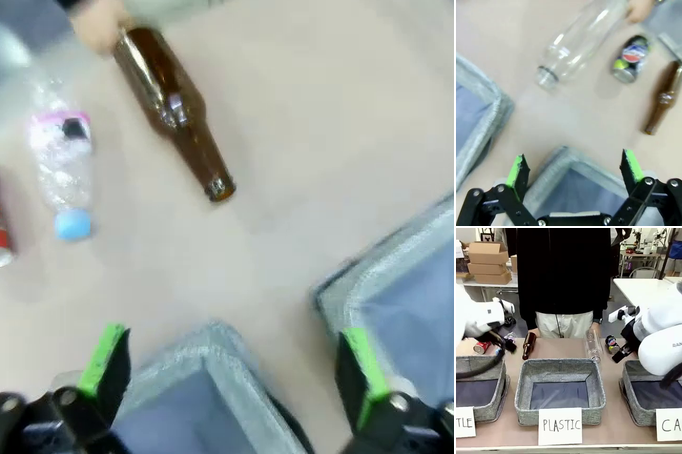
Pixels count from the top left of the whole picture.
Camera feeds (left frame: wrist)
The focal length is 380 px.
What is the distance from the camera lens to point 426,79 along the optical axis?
1.174 feet

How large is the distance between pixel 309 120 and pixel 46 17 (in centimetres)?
161.2

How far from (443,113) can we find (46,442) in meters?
0.427

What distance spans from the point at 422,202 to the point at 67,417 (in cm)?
34.7

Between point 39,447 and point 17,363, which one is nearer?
point 39,447

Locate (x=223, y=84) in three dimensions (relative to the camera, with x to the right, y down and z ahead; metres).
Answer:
(-0.003, -0.145, 0.371)

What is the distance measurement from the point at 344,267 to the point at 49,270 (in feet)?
0.924

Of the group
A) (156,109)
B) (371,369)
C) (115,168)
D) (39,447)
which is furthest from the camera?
(115,168)

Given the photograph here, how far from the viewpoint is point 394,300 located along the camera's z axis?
31.4 centimetres

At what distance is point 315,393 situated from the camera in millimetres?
309

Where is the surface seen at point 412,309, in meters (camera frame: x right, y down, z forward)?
(0.168, 0.073, 0.311)

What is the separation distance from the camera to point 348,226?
335 millimetres

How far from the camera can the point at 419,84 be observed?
0.357 meters

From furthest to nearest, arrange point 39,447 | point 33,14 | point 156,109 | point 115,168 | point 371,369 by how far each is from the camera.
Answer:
point 33,14 > point 115,168 > point 156,109 > point 371,369 > point 39,447

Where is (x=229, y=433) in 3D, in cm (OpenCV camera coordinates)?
(0.4, 18.0, 30.0)

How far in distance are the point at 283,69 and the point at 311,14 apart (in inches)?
3.55

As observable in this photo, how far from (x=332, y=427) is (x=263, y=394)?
5.31 inches

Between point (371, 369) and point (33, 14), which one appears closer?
point (371, 369)

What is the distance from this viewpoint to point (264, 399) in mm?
215

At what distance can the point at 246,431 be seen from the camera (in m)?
0.287

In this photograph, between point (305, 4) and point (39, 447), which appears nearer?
point (39, 447)

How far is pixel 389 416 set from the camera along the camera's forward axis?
0.284 feet

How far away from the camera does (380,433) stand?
0.081 m
